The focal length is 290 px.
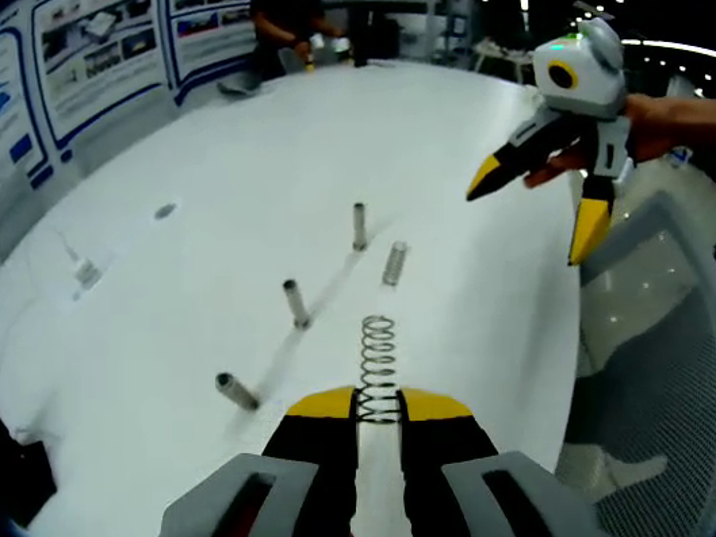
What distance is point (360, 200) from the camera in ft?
1.277

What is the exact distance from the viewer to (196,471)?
0.165 metres

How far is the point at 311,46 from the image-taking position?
1.061m

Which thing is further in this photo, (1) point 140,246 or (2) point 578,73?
(1) point 140,246

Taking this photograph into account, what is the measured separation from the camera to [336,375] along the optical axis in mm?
230

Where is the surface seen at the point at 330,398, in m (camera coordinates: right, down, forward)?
(-0.010, 0.047, 0.096)

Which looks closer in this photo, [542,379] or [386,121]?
[542,379]

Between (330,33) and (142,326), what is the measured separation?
5.009 ft

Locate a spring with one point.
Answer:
(379, 356)

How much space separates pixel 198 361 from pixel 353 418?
0.216 metres

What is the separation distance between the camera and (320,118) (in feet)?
2.068

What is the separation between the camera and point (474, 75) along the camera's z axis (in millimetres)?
1204

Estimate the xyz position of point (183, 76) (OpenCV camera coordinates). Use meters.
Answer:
(-1.328, -1.397, 1.487)

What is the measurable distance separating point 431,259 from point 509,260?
0.323 ft

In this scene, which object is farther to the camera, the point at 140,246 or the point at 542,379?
the point at 140,246

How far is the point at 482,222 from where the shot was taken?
1.166ft

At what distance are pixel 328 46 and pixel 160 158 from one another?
1.120 meters

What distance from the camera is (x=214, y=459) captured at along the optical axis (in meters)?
0.175
